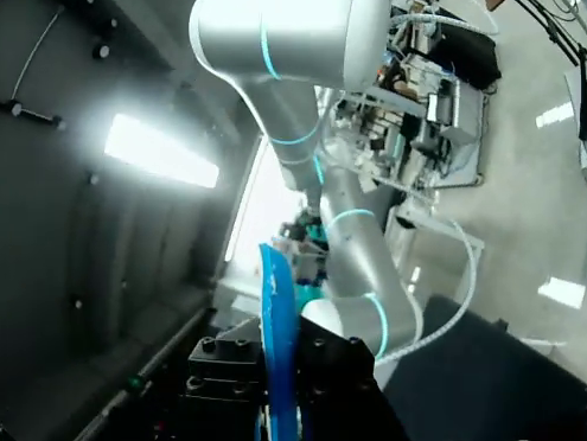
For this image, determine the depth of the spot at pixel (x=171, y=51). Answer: 178.4 centimeters
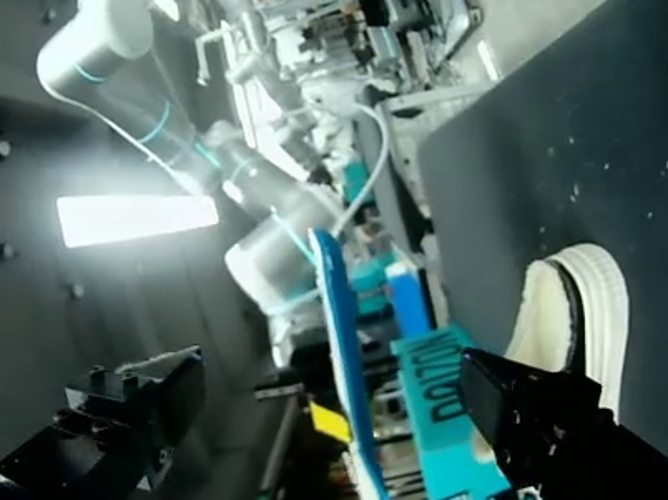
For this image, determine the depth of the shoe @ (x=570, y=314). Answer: 18.1 centimeters
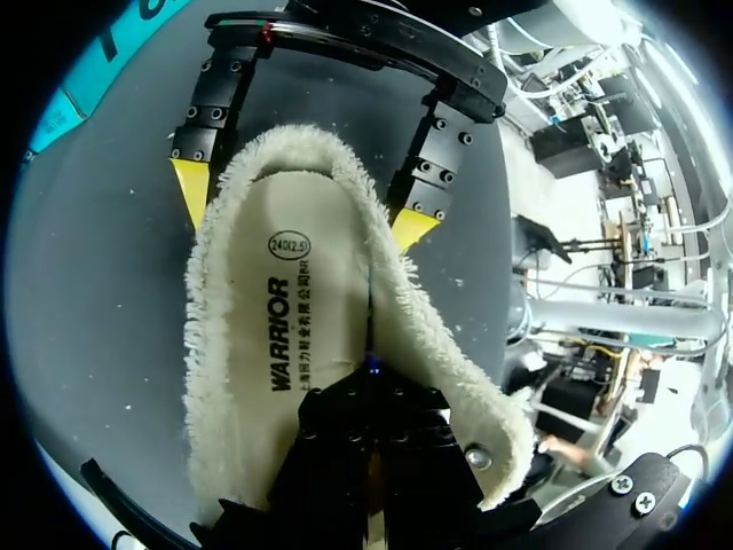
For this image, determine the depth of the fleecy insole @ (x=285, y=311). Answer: 8.9 centimeters
